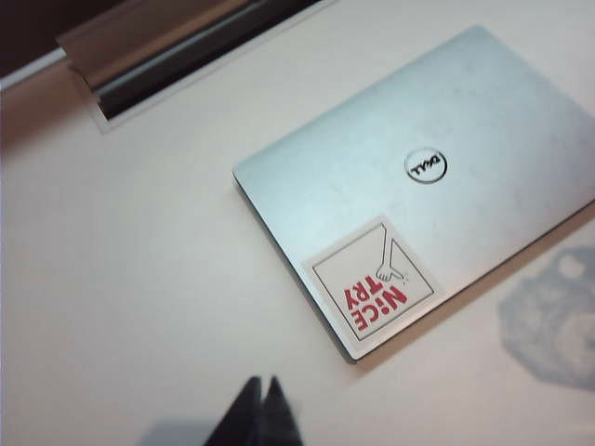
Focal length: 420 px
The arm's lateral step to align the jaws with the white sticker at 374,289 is 0.067 m right.
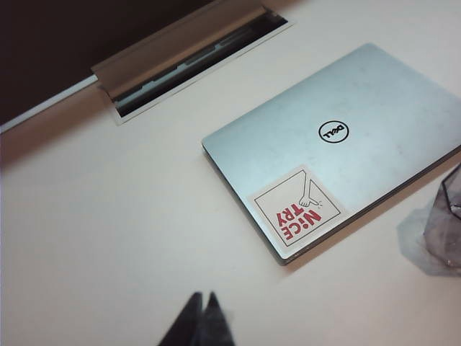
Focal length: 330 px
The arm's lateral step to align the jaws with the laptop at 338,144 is 0.145 m right.
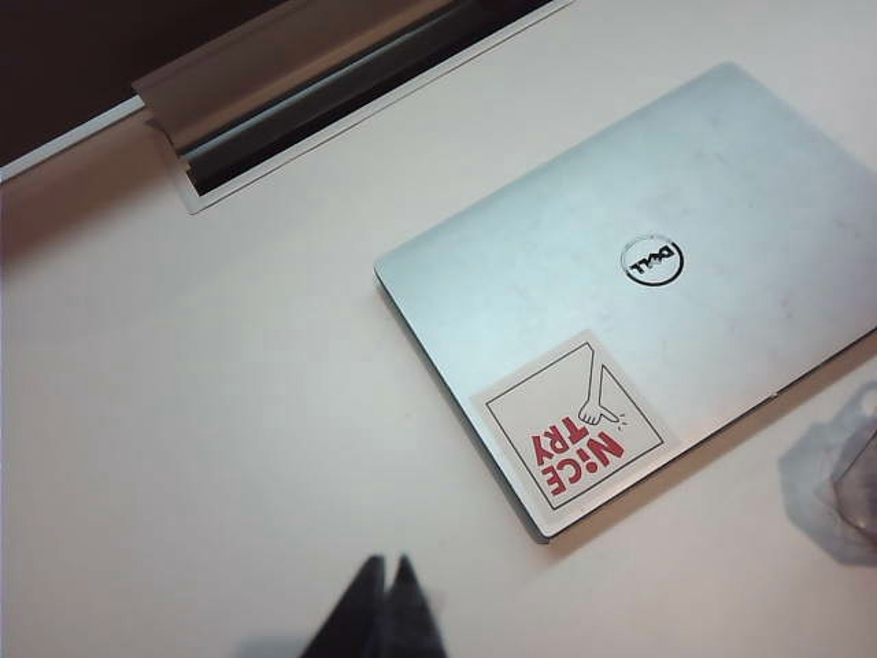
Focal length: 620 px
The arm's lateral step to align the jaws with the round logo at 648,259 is 0.140 m right.
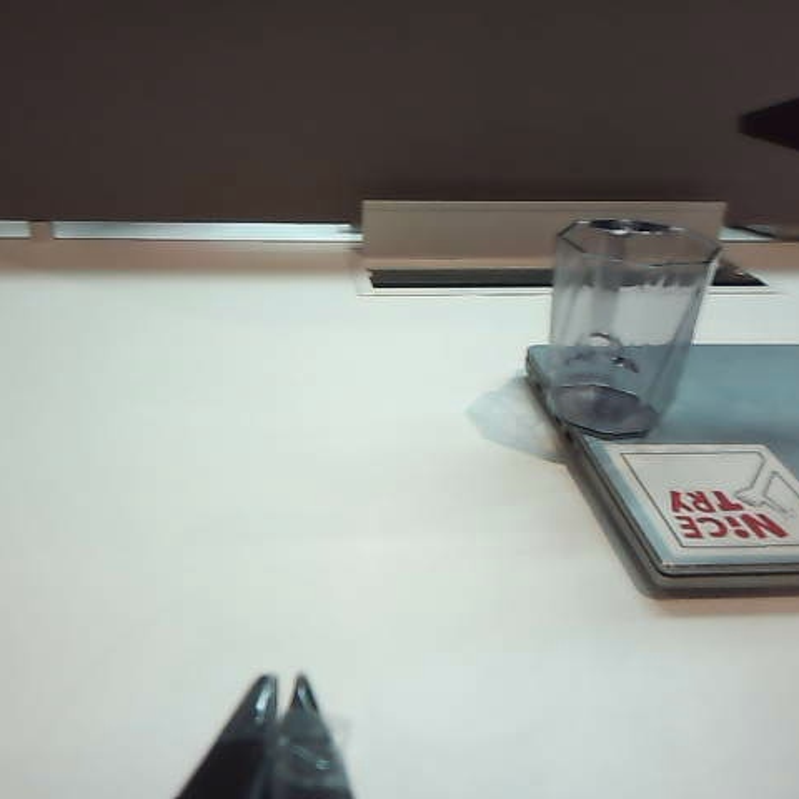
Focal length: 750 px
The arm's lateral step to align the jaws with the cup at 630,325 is 0.152 m right.
